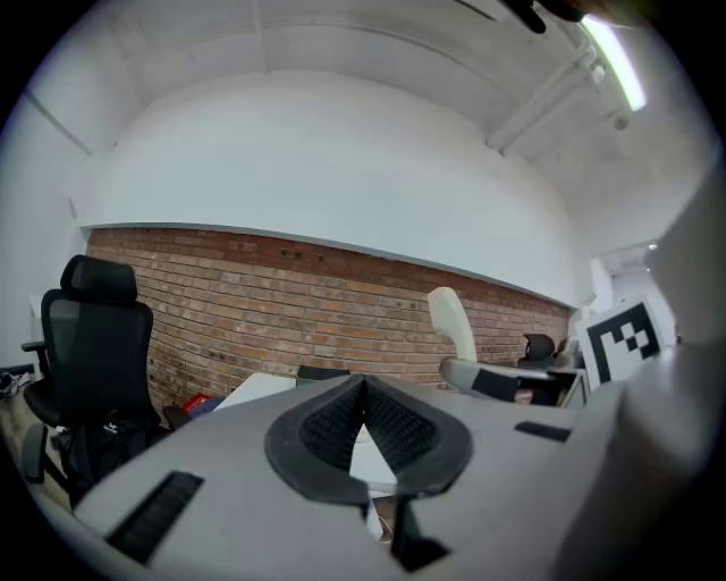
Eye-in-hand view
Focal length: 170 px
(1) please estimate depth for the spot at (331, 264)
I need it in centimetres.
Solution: 88.3 centimetres
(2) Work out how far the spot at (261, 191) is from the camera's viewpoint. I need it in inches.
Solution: 27.6 inches
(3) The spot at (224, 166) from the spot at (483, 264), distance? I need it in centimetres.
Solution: 163.0 centimetres
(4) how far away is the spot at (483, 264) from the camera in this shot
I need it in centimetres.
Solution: 92.1 centimetres
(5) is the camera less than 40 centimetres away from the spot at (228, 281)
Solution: no
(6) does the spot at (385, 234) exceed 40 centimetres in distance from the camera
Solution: yes
